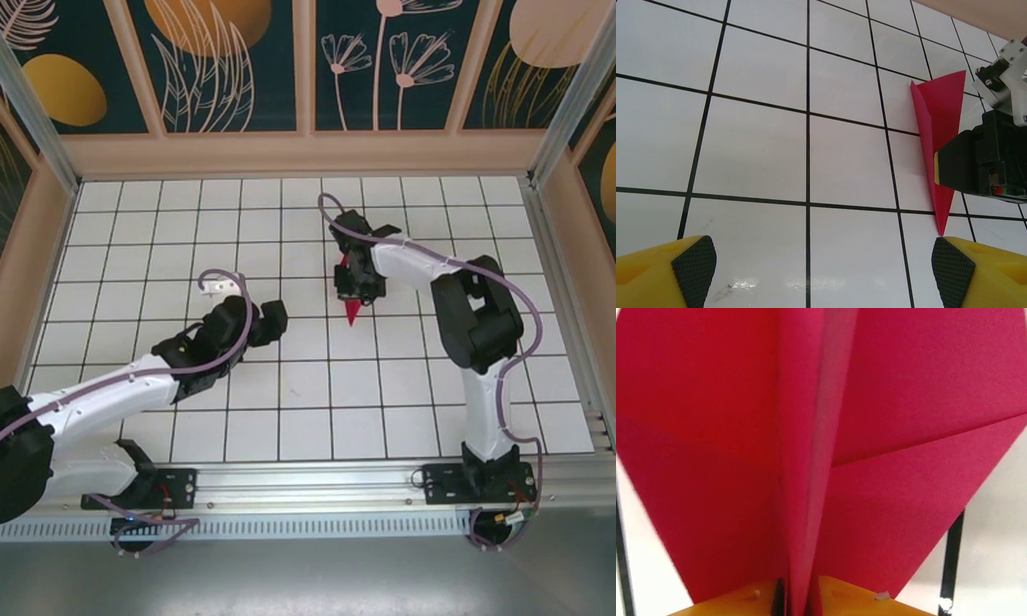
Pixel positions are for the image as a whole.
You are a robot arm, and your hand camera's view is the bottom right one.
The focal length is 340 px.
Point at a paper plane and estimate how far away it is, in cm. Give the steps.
Position in the image: (720, 440)
Edge pixels: (624, 464), (995, 464)
Apparent size = 995 − 624 = 371 px
Physical size ≈ 8.6 cm
Distance = focal length × physical size / apparent size = 340 × 8.6 / 371 = 7.9 cm
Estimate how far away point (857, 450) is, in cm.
7.8
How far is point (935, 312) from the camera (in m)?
0.07
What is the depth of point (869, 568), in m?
0.09
